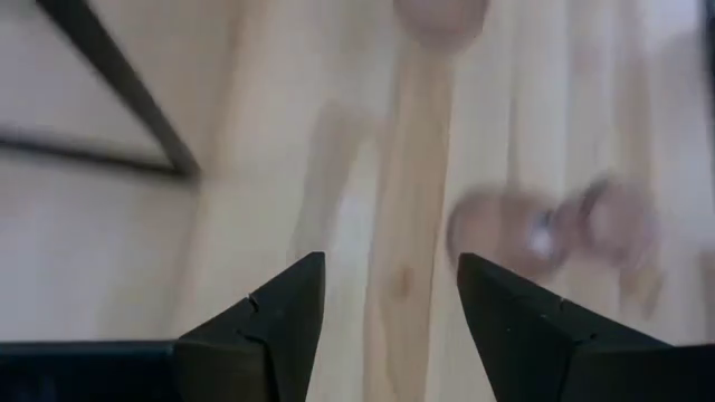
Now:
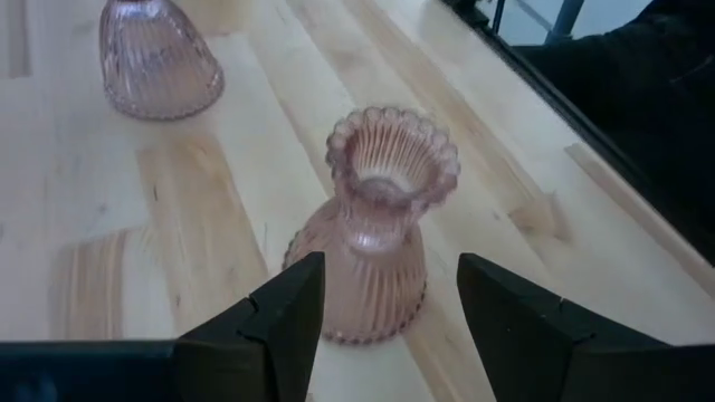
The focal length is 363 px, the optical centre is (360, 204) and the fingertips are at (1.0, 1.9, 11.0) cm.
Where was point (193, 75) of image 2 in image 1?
[460, 10]
